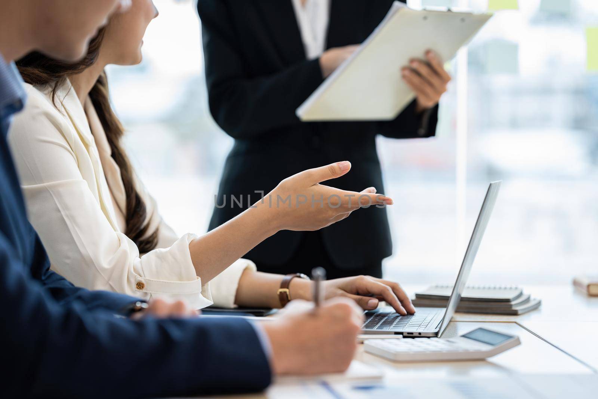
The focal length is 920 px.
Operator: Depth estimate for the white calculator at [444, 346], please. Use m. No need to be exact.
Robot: The white calculator at [444, 346] sits about 1.0 metres away.
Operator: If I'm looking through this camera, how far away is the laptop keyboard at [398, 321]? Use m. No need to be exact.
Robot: The laptop keyboard at [398, 321] sits about 1.2 metres away.
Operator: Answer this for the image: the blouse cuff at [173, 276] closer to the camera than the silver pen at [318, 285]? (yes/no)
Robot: no
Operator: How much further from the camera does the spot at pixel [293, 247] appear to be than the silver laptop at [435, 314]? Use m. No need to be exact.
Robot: Depth difference is 0.4 metres.
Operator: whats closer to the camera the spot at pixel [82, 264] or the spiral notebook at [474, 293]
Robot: The spot at pixel [82, 264] is nearer.
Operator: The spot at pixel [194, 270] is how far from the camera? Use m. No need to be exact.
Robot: It's roughly 1.2 metres from the lens.
